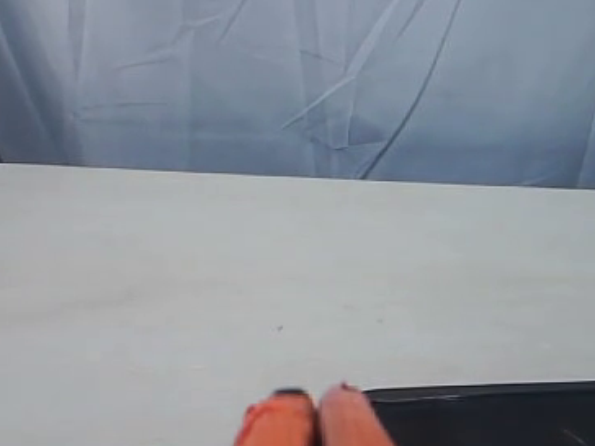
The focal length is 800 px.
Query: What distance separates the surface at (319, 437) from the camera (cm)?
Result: around 9.9 centimeters
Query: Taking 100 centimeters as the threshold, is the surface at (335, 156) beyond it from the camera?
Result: no
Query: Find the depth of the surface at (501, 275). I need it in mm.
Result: around 591 millimeters
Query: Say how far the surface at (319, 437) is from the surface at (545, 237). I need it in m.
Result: around 0.590 meters
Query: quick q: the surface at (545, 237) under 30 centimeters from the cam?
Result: no
